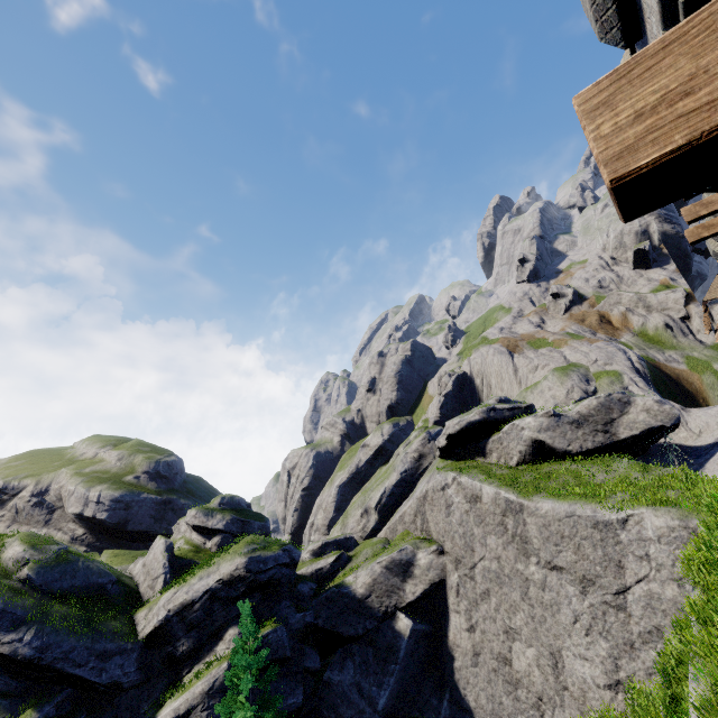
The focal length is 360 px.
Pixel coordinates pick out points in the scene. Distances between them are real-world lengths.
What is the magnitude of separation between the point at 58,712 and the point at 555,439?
3989 centimetres

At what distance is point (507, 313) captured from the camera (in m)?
78.3

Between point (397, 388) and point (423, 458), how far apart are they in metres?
29.1

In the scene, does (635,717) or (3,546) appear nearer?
(635,717)

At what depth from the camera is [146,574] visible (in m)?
30.8

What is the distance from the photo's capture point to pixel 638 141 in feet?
4.24

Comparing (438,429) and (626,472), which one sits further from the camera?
(438,429)

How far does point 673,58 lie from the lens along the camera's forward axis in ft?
4.20

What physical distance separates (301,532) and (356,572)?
38581 millimetres

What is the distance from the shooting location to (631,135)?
1.32 m

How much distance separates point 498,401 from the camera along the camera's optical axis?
3644 centimetres

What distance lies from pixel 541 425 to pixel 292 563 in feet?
76.9

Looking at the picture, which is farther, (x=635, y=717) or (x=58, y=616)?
(x=58, y=616)

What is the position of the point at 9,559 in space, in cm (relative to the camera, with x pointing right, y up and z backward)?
(-2615, -1498, -2686)

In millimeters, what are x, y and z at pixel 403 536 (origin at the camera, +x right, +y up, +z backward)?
(4220, -16933, -34188)

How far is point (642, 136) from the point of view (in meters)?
1.29

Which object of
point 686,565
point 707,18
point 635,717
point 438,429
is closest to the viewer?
point 707,18

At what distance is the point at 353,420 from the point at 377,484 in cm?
3257

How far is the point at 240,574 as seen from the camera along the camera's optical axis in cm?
2605

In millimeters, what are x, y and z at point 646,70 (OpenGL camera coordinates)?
(1071, 1075, -1336)

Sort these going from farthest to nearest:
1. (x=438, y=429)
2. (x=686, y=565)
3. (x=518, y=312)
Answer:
(x=518, y=312), (x=438, y=429), (x=686, y=565)

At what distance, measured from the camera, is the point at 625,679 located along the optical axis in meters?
17.9

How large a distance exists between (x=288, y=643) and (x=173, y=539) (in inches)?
795
